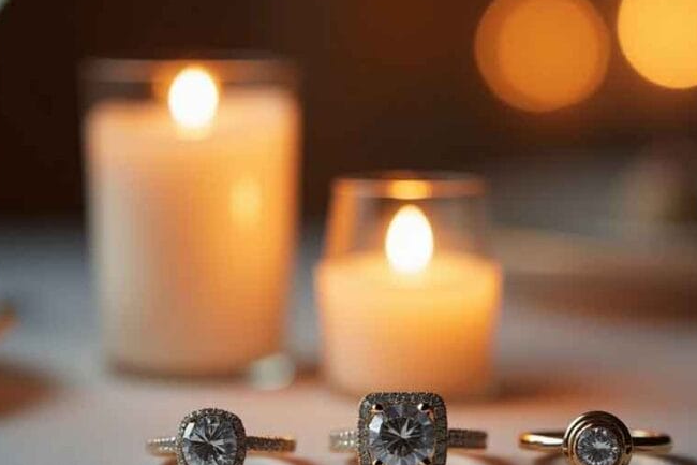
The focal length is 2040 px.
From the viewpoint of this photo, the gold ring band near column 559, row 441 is 28 centimetres away.
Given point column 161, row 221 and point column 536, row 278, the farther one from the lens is point column 536, row 278.
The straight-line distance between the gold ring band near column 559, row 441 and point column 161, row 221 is 10 centimetres.
